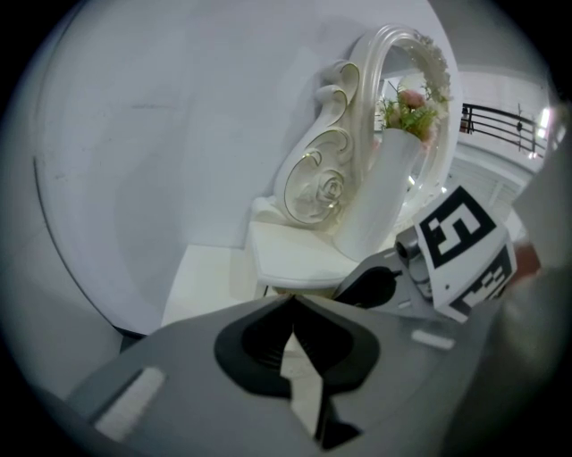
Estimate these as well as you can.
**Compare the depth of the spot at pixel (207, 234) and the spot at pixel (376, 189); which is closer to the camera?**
The spot at pixel (376, 189).

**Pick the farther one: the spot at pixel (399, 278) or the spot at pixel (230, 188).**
The spot at pixel (230, 188).

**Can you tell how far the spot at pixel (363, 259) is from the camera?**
Around 22.1 centimeters.

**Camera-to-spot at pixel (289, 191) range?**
Around 22.2 centimeters.

